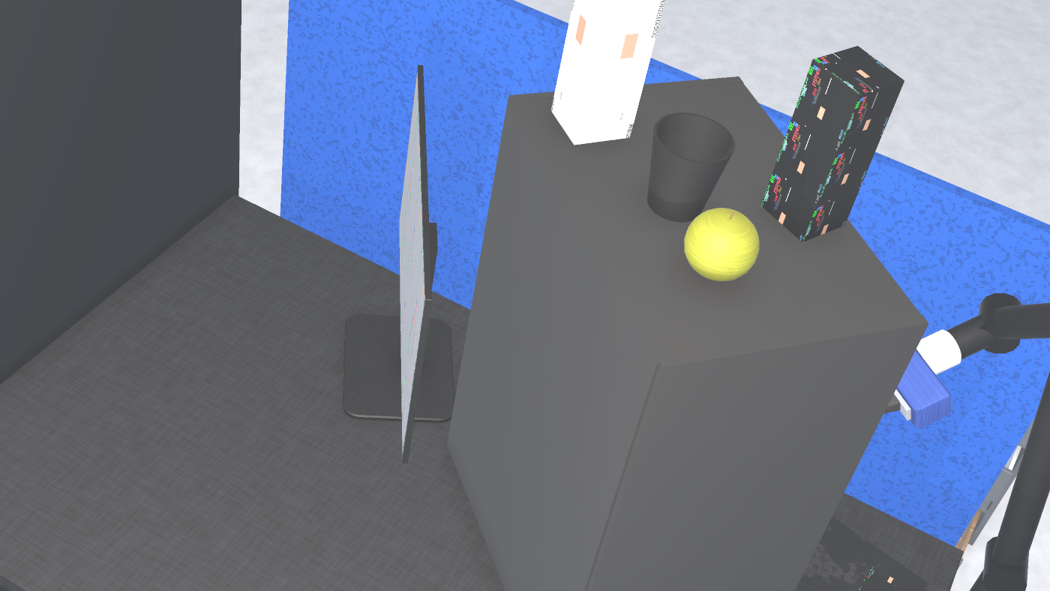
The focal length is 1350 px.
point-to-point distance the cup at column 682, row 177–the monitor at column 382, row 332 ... 0.9 m
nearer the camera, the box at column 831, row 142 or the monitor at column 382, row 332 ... the box
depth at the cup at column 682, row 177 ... 1.4 m
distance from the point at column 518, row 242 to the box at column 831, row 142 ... 0.4 m
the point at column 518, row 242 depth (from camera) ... 1.6 m
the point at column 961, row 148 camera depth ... 4.3 m
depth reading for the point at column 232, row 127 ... 2.2 m
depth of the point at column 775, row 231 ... 1.5 m
